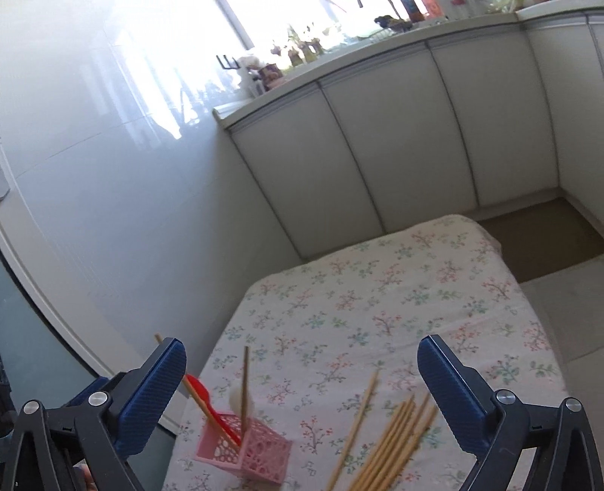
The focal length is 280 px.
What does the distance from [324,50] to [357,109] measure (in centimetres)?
67.5

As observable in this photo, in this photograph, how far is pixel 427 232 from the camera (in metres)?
0.550

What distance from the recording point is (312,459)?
288mm

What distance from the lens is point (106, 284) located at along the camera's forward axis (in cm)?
47.0

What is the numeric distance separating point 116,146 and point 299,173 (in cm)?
64.2

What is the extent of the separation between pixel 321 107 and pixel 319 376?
80.3cm

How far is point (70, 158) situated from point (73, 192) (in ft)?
0.270

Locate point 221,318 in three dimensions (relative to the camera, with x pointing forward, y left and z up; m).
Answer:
(0.744, 0.227, -0.176)

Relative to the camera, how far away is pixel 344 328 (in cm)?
46.8

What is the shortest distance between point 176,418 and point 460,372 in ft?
1.660

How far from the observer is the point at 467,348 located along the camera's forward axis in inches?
12.42

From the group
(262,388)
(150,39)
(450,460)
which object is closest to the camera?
(450,460)

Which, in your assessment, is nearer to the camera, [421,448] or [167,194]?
[421,448]

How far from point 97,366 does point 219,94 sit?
1.040m

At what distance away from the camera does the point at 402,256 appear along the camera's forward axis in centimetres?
53.8

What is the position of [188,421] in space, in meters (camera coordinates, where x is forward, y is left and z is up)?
(0.405, 0.204, -0.295)

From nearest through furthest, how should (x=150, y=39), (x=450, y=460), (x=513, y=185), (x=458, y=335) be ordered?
(x=450, y=460)
(x=458, y=335)
(x=150, y=39)
(x=513, y=185)

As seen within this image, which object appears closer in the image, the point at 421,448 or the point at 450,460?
the point at 450,460

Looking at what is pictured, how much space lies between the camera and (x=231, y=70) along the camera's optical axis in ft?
3.573

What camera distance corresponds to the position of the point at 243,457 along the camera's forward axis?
233mm

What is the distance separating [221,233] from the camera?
826 millimetres

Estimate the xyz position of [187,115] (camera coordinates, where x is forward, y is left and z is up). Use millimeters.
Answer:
(789, 381, 456)

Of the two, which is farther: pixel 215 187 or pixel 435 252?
pixel 215 187
